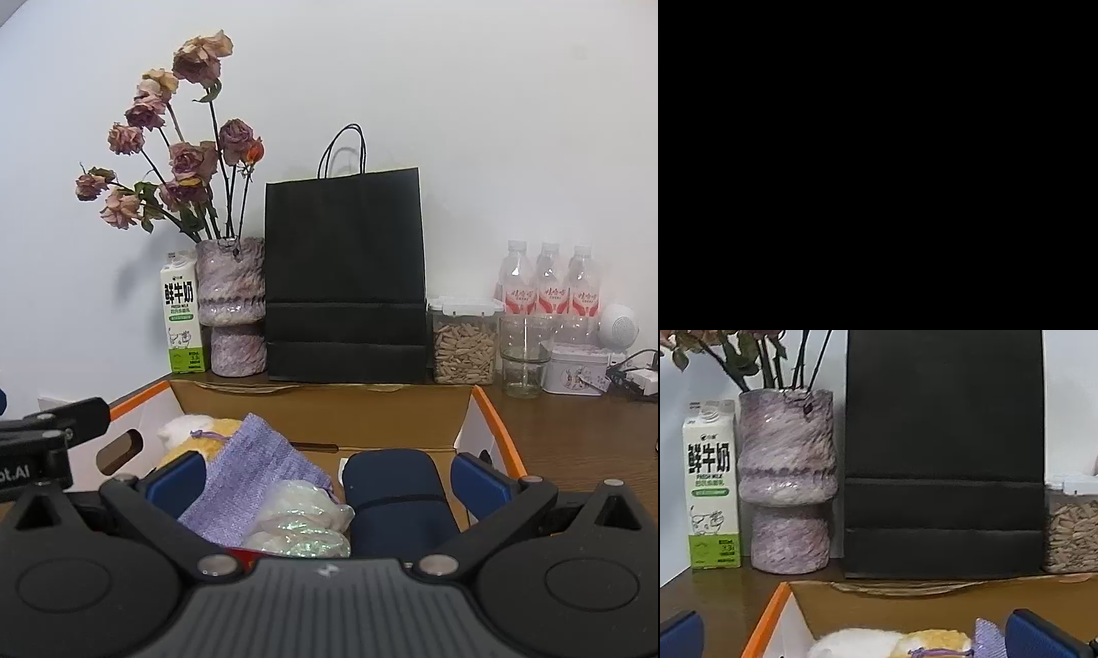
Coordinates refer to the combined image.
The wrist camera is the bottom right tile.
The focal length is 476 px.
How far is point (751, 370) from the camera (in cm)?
57.4
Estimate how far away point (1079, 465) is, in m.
0.66
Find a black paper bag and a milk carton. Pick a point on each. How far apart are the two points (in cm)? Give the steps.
Black paper bag: at (946, 453), depth ≈ 57.0 cm
Milk carton: at (712, 485), depth ≈ 61.8 cm
Offset in the image plane ≈ 30.4 cm
Depth offset = 61.8 − 57.0 = 4.8 cm
Distance = √(offset in the image plane² + depth offset²) = √(30.4² + 4.8²) = 30.8 cm
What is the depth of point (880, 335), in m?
0.57
